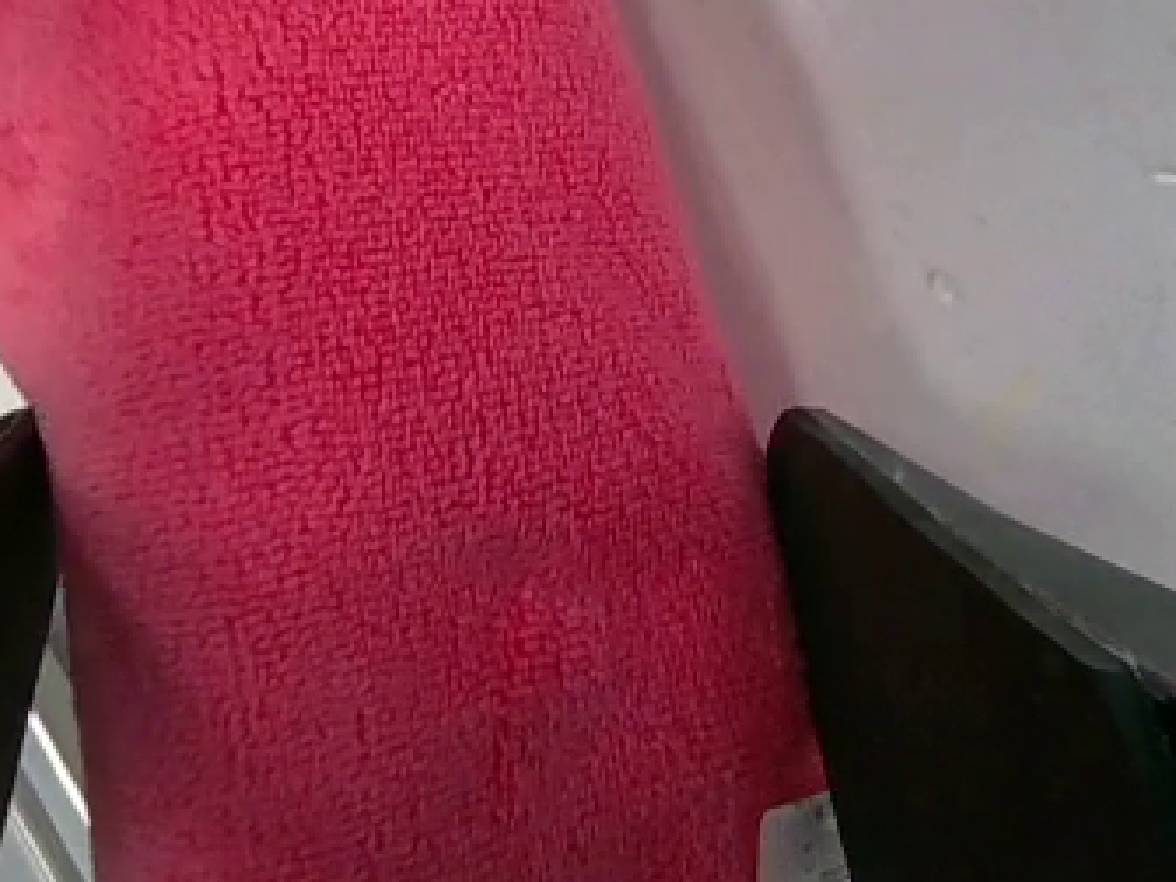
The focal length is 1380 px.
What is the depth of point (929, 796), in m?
0.102
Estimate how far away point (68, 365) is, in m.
0.128
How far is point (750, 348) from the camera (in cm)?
16.4
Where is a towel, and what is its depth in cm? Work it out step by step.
Pixel: (299, 190)
Endpoints: (37, 409), (678, 218)
Span in the image = sqrt((678 - 37)^2 + (409 - 218)^2) = 669 px
Physical span ≈ 6.5 cm
Distance = focal length * physical span / span in the image = 1380 * 6.5 / 669 = 13.4 cm
